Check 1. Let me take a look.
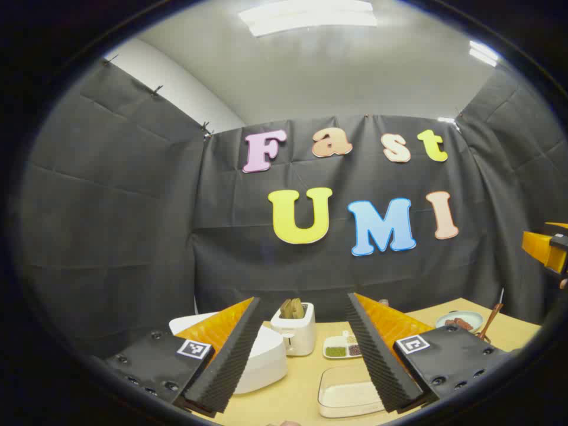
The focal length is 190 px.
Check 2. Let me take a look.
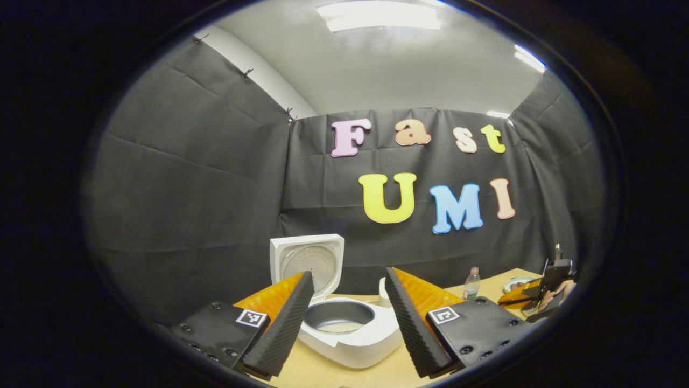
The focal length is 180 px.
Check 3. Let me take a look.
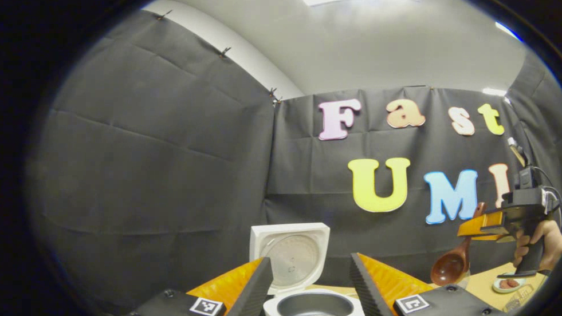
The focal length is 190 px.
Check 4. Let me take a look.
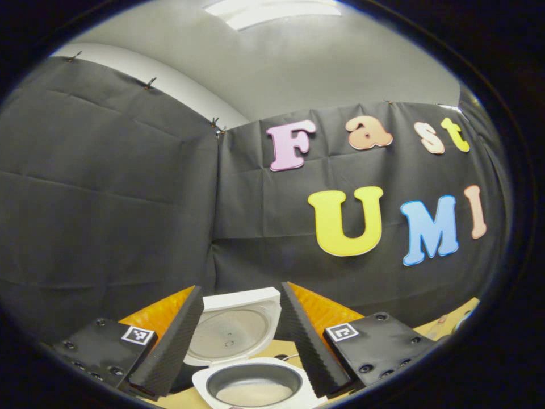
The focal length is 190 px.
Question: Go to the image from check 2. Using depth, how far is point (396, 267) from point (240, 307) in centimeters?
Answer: 97.6 cm.

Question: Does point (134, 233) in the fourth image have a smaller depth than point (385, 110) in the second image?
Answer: Yes.

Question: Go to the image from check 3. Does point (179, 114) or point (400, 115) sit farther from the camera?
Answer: Point (400, 115).

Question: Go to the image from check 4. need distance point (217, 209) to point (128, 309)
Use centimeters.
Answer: 78.4 cm.

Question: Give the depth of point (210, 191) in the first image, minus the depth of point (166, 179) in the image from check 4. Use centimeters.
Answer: 43.5 cm.

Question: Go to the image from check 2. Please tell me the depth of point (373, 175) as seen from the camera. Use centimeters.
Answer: 104.6 cm.

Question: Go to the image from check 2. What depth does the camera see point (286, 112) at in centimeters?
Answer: 129.9 cm.

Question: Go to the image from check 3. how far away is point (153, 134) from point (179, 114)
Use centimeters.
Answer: 17.8 cm.

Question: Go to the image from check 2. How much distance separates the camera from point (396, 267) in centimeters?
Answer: 88.5 cm.

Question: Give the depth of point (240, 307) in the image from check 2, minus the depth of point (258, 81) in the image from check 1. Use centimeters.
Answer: -194.3 cm.

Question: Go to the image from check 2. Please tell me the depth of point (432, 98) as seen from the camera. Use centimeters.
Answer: 215.0 cm.

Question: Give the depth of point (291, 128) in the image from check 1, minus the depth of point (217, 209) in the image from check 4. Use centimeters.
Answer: 18.4 cm.

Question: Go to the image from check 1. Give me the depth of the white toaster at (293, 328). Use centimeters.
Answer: 50.8 cm.

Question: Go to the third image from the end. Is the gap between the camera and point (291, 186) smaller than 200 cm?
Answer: Yes.

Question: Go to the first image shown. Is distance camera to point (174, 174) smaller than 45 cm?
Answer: No.

